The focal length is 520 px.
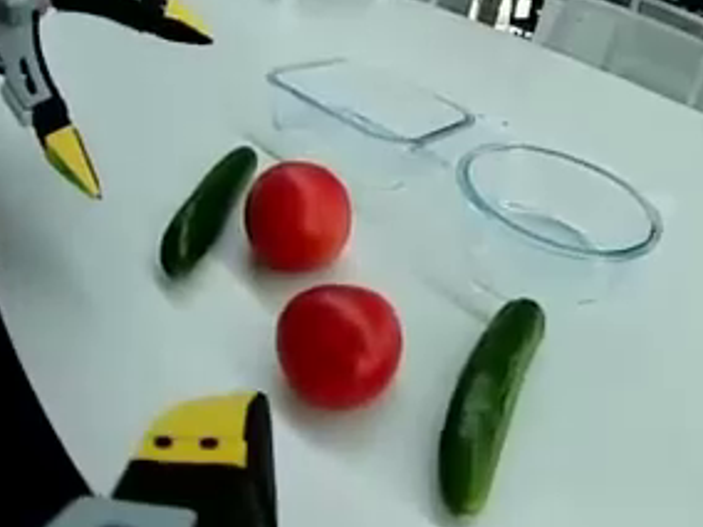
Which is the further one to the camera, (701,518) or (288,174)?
(288,174)

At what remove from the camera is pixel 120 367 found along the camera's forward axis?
276 mm

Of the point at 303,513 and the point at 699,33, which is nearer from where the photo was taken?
the point at 303,513

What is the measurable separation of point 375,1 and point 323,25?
0.370 meters

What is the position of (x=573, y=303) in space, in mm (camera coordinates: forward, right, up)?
(367, 163, -33)

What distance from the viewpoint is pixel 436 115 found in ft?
1.633

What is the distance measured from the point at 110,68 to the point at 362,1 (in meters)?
0.761

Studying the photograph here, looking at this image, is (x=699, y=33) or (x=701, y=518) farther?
(x=699, y=33)

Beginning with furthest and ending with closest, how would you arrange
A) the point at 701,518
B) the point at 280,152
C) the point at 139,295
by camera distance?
1. the point at 280,152
2. the point at 139,295
3. the point at 701,518

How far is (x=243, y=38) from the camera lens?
30.07 inches

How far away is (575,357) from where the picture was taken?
321mm

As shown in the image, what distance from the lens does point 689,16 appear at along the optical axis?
1.647 meters

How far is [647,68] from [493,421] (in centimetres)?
109.5

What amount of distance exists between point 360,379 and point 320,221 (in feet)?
0.391

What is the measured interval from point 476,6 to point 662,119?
286.6 centimetres

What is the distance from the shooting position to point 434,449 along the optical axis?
263mm

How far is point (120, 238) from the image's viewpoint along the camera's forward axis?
360mm

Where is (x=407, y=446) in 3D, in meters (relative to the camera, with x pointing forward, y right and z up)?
(0.264, 0.023, -0.096)

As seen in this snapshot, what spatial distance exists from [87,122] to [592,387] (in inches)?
20.00

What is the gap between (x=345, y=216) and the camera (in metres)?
0.354

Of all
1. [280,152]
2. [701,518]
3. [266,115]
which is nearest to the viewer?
[701,518]

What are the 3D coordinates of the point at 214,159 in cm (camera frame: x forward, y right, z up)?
(46.6, -13.0, 8.8)

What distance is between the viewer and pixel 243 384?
28.3 cm
